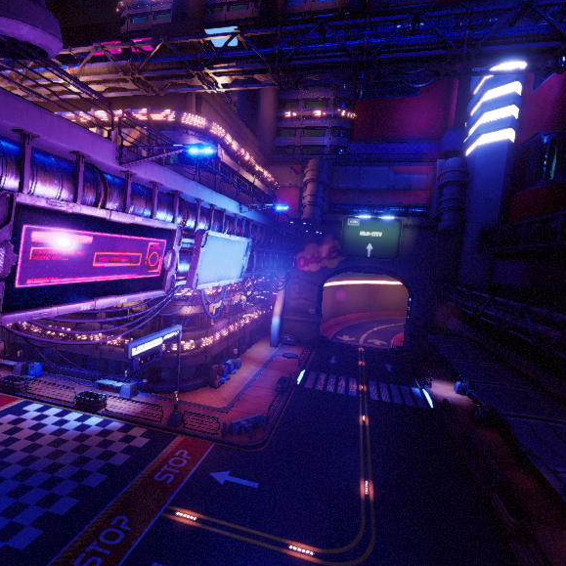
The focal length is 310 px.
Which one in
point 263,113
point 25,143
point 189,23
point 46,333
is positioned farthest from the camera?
point 263,113

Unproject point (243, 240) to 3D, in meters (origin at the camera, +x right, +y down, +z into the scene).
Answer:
(-2.59, -2.77, 20.63)

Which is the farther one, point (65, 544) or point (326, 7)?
point (326, 7)

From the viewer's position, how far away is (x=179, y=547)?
13.4 metres

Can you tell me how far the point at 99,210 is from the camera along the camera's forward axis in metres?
8.94

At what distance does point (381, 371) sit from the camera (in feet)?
121

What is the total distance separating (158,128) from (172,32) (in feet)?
26.9

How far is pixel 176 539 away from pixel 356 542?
8119 mm

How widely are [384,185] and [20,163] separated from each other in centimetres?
4228

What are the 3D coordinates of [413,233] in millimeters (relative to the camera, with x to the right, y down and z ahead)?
(17048, -6536, 41270)

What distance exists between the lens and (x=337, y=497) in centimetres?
1698

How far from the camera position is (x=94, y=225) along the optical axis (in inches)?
358

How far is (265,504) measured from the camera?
1605 centimetres

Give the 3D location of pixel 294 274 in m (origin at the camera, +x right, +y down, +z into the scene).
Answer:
(1.68, -1.26, 45.31)

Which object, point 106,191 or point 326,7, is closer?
point 106,191

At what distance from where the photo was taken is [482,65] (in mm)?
17224

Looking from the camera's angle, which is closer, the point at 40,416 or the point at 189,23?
the point at 40,416

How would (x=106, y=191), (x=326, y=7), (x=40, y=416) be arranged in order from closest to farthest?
1. (x=106, y=191)
2. (x=40, y=416)
3. (x=326, y=7)

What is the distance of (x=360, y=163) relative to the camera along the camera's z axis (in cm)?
4403

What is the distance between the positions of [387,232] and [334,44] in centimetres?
2699

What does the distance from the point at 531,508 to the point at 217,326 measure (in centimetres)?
2548

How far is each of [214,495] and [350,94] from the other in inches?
2245

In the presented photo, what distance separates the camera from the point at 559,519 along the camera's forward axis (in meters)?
16.4
